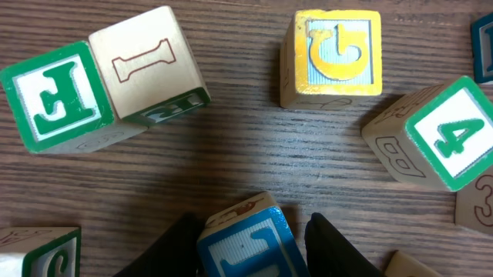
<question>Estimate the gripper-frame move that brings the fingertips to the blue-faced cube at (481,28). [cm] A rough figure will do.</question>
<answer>11 cm to the right, then 7 cm up, then 5 cm forward</answer>
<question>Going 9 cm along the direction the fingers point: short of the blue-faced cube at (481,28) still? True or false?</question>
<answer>false</answer>
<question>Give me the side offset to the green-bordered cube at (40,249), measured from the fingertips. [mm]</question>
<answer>71 mm to the left</answer>
